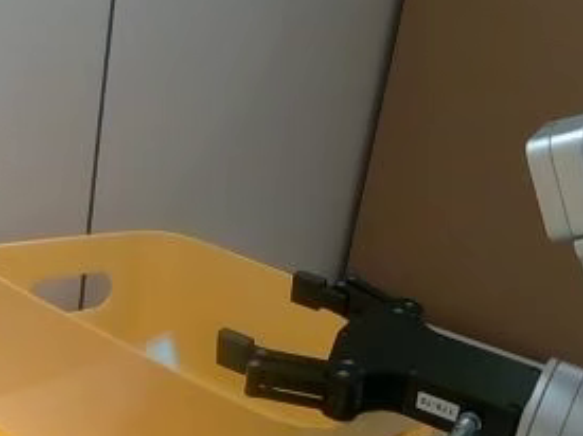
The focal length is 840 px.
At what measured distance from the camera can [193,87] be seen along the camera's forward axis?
716mm

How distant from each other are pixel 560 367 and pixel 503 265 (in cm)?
57.2

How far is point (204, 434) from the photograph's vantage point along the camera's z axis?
1.352 feet

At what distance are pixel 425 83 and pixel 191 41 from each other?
0.362m

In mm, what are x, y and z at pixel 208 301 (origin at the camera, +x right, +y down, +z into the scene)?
(-66, 68, 665)

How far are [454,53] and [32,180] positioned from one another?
53.7 cm

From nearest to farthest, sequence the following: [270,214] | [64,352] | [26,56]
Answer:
[64,352], [26,56], [270,214]

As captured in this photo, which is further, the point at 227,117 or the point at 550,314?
the point at 550,314

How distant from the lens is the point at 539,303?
2.992ft

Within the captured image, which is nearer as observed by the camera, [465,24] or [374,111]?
[465,24]

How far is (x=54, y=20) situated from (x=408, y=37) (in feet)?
1.684

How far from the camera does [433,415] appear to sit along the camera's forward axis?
0.384m

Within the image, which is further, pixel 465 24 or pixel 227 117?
pixel 465 24

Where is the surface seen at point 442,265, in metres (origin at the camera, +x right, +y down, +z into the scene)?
(0.174, 0.057, 0.973)

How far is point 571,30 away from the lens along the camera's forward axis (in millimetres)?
883

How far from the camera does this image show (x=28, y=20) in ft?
1.802

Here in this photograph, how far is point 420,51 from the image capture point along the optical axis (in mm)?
977

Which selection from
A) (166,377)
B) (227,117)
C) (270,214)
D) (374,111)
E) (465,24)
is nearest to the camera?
(166,377)

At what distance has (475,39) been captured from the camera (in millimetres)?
940

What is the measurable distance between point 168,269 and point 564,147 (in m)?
0.417

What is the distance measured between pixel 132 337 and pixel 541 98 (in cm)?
50.3

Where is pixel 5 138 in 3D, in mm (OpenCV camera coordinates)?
(-187, -51, 554)

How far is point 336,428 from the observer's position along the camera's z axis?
1.283ft
